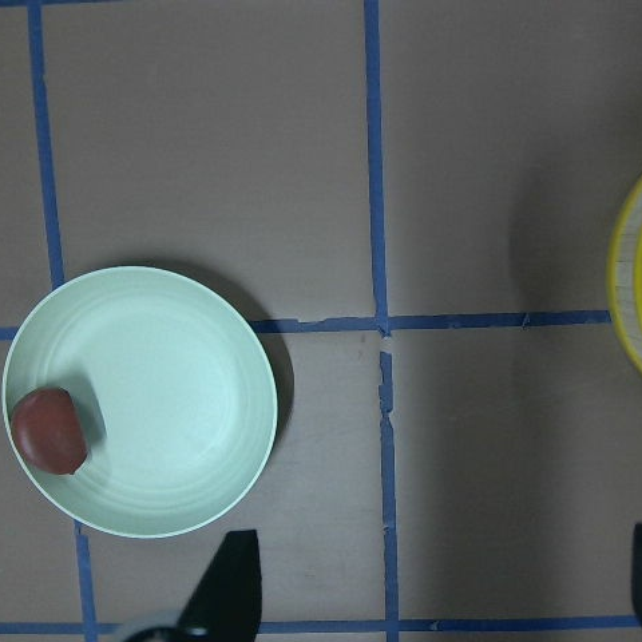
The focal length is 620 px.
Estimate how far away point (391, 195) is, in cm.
45.2
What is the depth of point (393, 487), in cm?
47.8
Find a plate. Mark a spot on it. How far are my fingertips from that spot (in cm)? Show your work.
Where the fingertips would meet: at (442, 545), depth ≈ 16.0 cm
Plate: at (163, 368), depth ≈ 46.6 cm
Ahead = object depth − fingertip depth = 46.6 − 16.0 = 30.6 cm
Right of the fingertips ≈ -18.5 cm
Down from the fingertips ≈ -2.4 cm
Distance = √(ahead² + right² + down²) = √(30.6² + (-18.5)² + (-2.4)²) = 35.8 cm
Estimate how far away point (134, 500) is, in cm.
47.2
